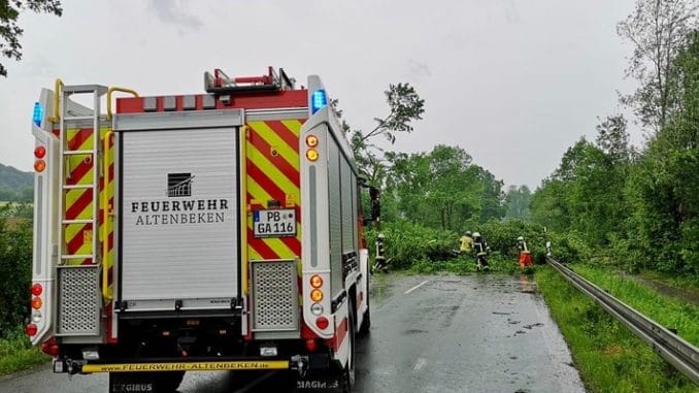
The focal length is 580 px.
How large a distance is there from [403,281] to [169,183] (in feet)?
56.7

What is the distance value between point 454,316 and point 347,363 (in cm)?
670

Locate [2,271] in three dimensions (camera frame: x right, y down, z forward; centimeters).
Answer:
(-742, 161, 1241)

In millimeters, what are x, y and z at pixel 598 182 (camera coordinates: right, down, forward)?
(19575, -1135, 45625)

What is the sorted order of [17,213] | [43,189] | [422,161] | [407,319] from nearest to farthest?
[43,189] < [407,319] < [17,213] < [422,161]

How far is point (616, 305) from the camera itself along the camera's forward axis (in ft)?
29.1

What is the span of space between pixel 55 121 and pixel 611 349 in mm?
7788

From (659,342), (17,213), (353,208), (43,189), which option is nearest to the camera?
(43,189)

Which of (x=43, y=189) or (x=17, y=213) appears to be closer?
(x=43, y=189)

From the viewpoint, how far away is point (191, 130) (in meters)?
5.47

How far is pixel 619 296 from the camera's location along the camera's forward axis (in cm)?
1329

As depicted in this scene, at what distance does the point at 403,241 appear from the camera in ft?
92.3

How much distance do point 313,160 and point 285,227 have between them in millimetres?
679

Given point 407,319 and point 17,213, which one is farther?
point 17,213

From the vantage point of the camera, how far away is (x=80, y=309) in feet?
17.3

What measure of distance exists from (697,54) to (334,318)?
87.5ft

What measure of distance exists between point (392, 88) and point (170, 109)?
34.0 m

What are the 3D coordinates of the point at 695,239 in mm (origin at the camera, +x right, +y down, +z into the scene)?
(11409, 1428, 19141)

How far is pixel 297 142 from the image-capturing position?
17.8 ft

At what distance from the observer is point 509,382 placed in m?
7.16

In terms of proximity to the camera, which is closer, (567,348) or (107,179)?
(107,179)

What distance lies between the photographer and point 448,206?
78.1 metres

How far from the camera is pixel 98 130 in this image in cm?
541
